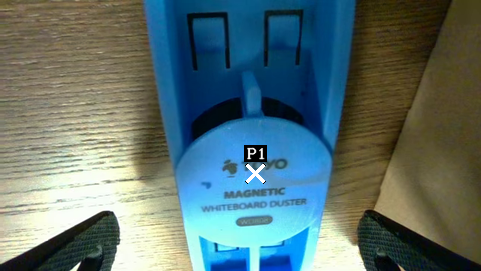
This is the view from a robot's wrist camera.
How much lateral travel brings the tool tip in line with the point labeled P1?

0.6 cm to the right

